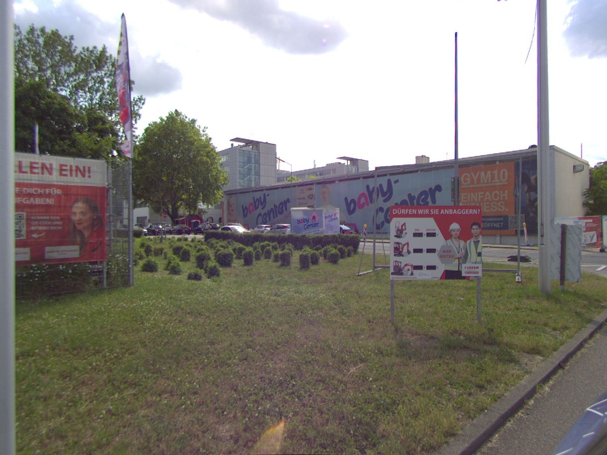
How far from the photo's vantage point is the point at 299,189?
2033 inches

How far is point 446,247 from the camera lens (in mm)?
5316

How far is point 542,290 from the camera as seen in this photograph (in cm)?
709

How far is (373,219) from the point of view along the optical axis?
42.5m

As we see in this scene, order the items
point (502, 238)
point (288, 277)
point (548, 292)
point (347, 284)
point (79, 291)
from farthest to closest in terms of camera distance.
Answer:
point (502, 238) → point (288, 277) → point (347, 284) → point (548, 292) → point (79, 291)

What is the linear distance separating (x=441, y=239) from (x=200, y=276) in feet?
17.3

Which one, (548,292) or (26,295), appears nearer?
(26,295)

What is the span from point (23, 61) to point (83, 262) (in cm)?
573

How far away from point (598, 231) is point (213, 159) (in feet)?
216

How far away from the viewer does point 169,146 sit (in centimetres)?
6645

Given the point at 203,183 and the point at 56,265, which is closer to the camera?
the point at 56,265

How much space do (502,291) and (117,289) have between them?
722 cm

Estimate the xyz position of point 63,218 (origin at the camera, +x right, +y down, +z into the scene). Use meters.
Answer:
(-4.02, -0.15, 6.22)

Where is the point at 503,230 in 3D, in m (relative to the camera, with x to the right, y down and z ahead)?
(17.11, 0.21, 32.56)

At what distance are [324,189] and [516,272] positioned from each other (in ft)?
126

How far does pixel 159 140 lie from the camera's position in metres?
64.2

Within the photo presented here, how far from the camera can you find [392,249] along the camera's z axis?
530 centimetres

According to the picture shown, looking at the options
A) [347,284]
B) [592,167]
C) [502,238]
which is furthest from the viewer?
[592,167]

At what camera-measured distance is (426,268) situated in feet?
17.4

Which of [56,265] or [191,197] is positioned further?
[191,197]

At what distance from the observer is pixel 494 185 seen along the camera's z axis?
108 feet

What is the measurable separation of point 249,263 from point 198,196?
195ft

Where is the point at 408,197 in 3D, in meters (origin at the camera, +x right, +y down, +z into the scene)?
(10.85, -3.02, 39.18)
